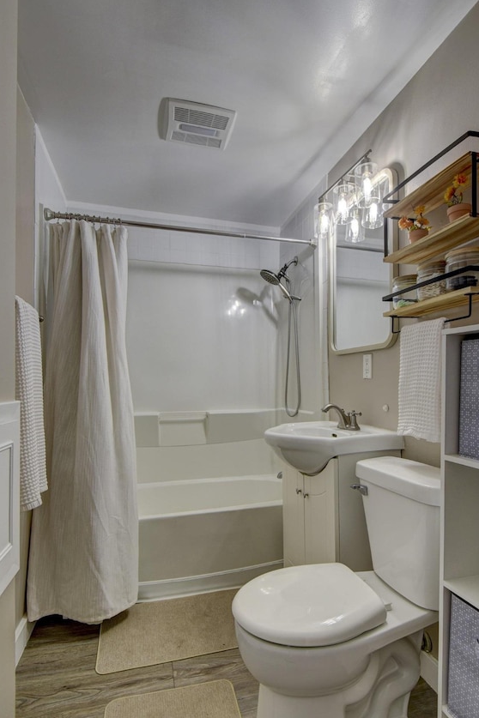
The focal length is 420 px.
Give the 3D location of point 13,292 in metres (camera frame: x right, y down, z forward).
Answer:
(-0.66, -0.20, 1.23)

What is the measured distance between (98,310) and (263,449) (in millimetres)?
1725

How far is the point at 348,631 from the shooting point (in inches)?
44.7

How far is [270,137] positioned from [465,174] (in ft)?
3.65

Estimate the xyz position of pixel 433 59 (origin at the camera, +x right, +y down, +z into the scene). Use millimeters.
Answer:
(721, -1110, 1511)

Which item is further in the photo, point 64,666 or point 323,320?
point 323,320

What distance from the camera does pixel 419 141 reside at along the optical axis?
162 centimetres

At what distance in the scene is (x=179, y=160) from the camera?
92.1 inches

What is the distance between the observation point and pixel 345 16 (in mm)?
1399

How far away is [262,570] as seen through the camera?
2360 mm

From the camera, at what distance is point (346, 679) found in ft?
3.78

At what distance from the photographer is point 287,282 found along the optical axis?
3100 millimetres

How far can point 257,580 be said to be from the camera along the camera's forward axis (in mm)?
1376

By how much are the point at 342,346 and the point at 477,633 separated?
1437 millimetres

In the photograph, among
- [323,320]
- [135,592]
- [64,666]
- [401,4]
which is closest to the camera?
[401,4]

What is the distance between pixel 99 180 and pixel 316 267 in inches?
57.5

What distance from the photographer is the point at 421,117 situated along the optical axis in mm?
1596

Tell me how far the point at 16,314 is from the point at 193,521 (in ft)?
4.56

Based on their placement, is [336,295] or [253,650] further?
[336,295]

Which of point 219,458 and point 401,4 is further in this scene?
point 219,458

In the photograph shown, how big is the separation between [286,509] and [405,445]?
0.74 metres

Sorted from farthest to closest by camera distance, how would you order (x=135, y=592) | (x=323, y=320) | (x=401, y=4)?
1. (x=323, y=320)
2. (x=135, y=592)
3. (x=401, y=4)

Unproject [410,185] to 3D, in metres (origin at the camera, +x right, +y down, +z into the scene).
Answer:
(0.69, -0.70, 1.67)
